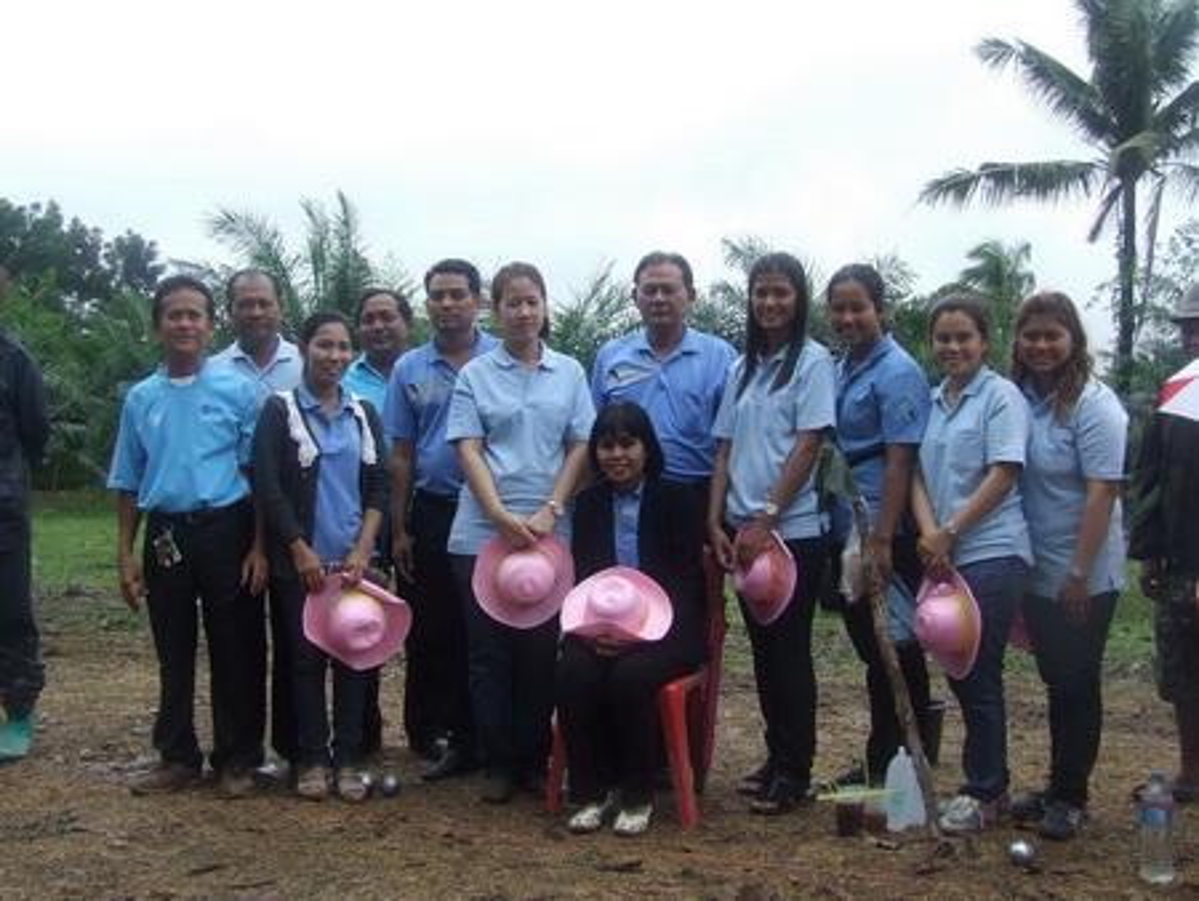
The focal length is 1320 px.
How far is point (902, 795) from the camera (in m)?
4.74
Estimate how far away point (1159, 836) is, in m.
4.18
